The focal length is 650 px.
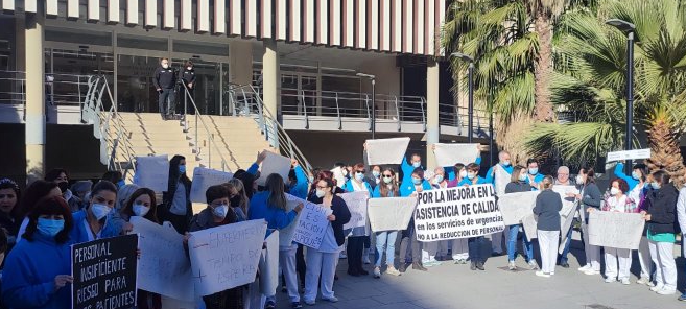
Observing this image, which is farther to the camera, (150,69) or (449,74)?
(449,74)

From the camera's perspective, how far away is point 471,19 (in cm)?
1753

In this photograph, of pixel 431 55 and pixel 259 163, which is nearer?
pixel 259 163

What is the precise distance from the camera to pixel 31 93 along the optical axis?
672 inches

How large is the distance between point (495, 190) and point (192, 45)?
15.1m

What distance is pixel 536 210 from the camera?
9785 millimetres

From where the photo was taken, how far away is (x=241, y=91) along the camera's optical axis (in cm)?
2248

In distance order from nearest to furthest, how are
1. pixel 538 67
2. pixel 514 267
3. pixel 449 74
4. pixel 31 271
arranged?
1. pixel 31 271
2. pixel 514 267
3. pixel 538 67
4. pixel 449 74

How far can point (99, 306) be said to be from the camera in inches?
179

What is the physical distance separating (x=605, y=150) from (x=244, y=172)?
23.2ft

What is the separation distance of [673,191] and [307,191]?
17.3 ft

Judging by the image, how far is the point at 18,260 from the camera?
13.2 ft

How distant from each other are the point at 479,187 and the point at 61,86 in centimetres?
1692

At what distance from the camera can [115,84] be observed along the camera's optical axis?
2305 centimetres

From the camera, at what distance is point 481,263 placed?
35.2ft

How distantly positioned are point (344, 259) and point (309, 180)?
4391 millimetres

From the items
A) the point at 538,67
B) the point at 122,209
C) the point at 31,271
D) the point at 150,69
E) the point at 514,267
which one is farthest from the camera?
the point at 150,69

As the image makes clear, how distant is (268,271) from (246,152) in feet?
34.2

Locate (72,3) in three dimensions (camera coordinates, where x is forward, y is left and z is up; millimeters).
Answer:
(17932, 7383, 4121)

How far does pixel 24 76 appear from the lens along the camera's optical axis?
67.8 ft

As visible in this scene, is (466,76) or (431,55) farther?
(431,55)

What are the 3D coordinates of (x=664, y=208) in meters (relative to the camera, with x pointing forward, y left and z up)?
(8.43, -4.27, -0.71)

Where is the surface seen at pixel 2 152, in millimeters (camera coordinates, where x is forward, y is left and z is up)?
(20664, 10703, 46)
